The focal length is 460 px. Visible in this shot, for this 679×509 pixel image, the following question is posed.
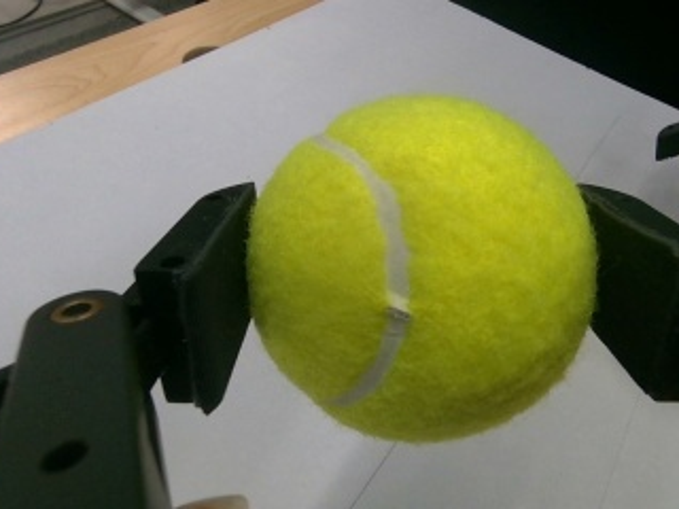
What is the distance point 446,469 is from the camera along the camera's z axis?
206 millimetres

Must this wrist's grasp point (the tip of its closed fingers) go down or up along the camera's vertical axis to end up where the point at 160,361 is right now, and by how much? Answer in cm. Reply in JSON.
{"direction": "down", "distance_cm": 2.3}

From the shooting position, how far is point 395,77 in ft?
1.309

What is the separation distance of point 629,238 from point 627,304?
0.013 m

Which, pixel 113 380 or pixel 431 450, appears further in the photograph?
pixel 431 450

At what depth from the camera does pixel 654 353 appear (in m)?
0.077

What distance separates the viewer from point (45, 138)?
0.317m

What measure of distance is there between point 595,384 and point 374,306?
0.219 metres

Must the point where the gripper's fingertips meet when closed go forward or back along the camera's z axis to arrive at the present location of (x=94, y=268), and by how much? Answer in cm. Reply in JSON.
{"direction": "forward", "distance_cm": 15.2}

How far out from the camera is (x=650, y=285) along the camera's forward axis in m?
0.077

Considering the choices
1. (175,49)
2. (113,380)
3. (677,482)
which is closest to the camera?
(113,380)

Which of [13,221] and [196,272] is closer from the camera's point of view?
[196,272]

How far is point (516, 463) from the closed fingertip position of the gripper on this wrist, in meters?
0.162

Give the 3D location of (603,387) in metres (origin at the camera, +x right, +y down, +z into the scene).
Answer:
(0.144, 0.072, 0.236)

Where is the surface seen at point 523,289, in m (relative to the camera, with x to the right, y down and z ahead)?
(0.030, 0.006, 0.072)

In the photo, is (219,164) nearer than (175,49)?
Yes

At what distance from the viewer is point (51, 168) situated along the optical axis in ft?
0.987

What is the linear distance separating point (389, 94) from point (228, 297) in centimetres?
32.9

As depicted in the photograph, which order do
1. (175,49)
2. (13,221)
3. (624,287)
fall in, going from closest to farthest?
(624,287)
(13,221)
(175,49)

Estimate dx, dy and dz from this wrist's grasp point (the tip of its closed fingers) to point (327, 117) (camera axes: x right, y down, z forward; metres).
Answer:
(-0.023, -0.100, 0.247)

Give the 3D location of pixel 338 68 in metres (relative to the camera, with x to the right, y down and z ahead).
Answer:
(0.000, -0.160, 0.397)

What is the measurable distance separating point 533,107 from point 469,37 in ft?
0.386

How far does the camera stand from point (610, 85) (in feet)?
1.406

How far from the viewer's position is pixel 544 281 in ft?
0.238

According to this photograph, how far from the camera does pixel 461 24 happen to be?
0.472 metres

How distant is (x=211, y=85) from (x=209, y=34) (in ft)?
0.400

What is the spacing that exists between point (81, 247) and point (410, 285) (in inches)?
9.72
